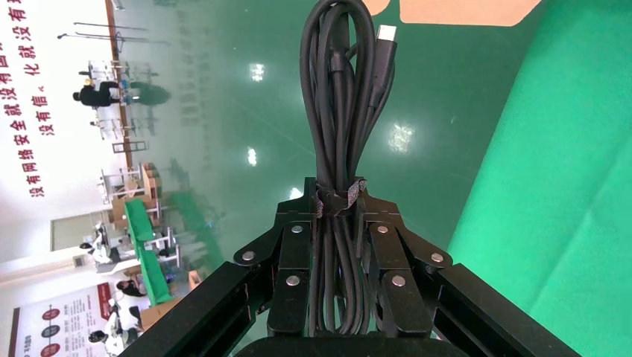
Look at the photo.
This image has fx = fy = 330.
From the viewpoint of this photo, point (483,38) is 15.2 inches away.
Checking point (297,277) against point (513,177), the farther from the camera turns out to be point (513,177).
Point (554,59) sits 13.2 inches from the camera.
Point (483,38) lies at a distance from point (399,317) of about 16.2 inches.
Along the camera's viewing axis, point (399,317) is 3.2 inches out.
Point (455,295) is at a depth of 3.7 inches.
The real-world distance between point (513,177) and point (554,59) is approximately 5.4 inches.
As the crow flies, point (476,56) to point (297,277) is 16.1 inches.
